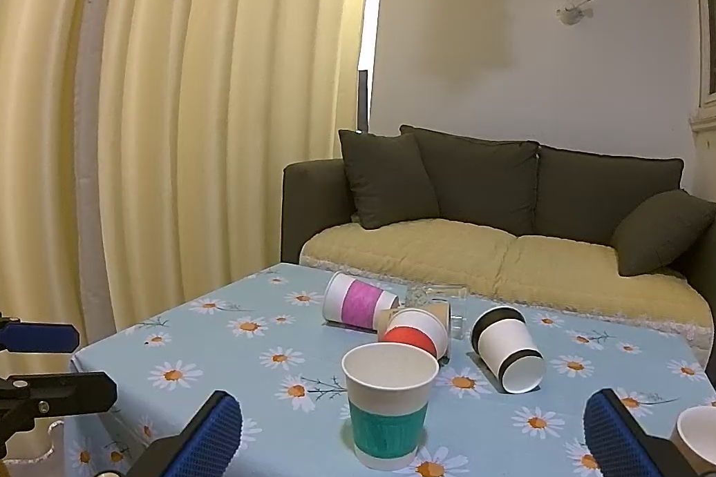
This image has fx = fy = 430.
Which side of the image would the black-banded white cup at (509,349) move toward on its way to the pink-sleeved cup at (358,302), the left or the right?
left

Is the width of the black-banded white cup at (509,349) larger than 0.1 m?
nope

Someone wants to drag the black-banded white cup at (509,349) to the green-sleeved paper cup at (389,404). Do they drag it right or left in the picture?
left

